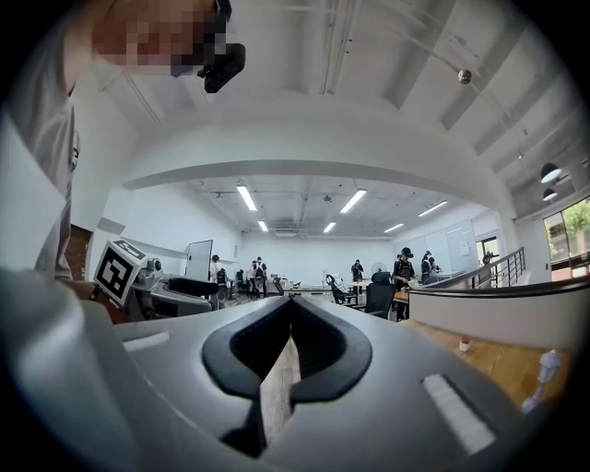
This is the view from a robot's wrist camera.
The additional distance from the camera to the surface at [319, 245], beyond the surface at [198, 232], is 2.27m.
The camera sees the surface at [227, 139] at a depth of 1.21m.
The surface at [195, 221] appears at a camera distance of 3.42m.
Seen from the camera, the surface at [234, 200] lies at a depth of 4.29m.
